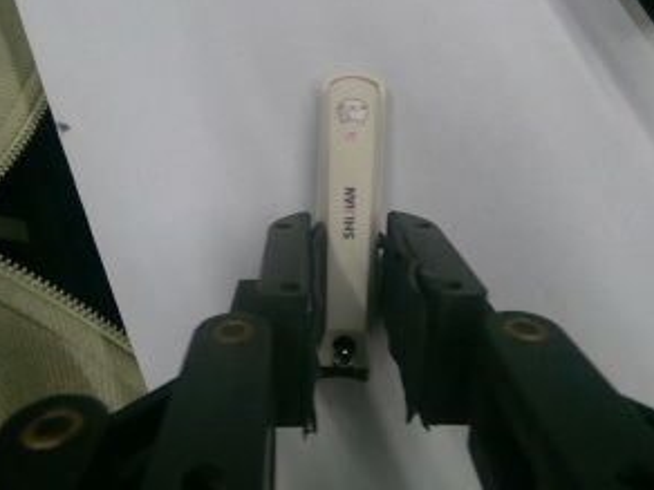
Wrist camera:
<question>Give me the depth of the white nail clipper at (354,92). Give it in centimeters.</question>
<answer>Its depth is about 10.8cm.</answer>
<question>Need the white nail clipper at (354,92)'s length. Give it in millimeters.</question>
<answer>64mm end to end.</answer>
